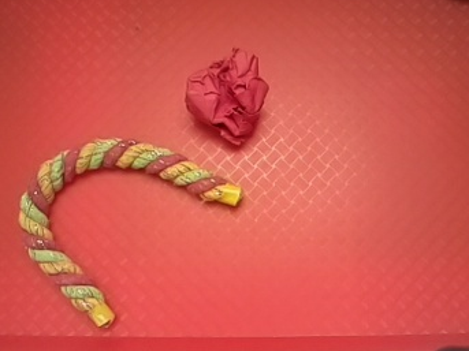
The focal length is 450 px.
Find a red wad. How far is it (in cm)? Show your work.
Location: (227, 96)
Endpoints: (207, 125), (253, 54)
Size in the image = √((253 − 207)² + (125 − 54)²) = 85 px
True size ≈ 4.9 cm
Distance from the camera = focal length × true size ÷ size in the image = 450 × 4.9 ÷ 85 = 25.9 cm
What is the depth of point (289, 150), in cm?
29.4
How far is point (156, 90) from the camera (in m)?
0.303
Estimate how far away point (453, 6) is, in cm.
30.0
